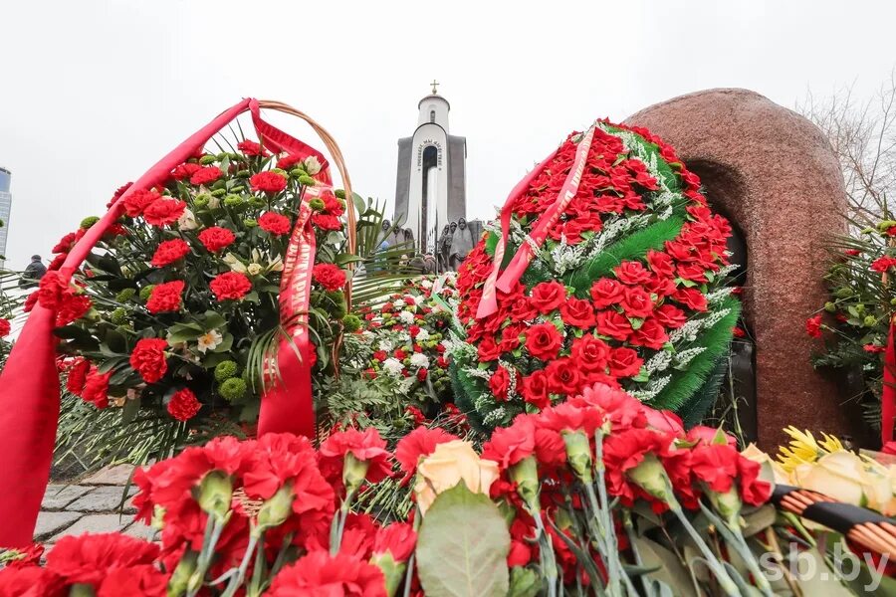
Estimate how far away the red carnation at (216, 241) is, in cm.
112.5
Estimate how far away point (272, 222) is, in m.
1.169
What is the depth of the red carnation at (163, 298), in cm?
104.3
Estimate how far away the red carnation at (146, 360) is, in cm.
101.4
